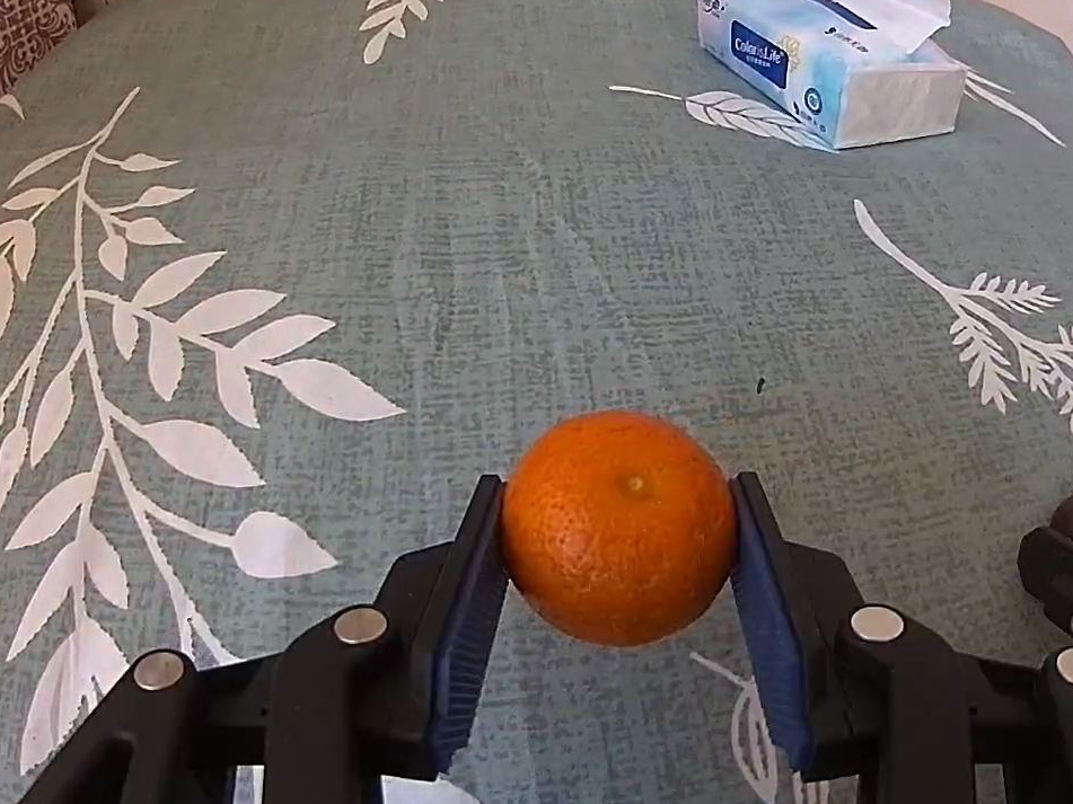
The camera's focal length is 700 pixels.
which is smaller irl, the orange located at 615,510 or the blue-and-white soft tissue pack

orange

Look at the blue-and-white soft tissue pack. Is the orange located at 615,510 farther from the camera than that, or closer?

closer

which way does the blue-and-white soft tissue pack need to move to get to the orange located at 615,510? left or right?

left

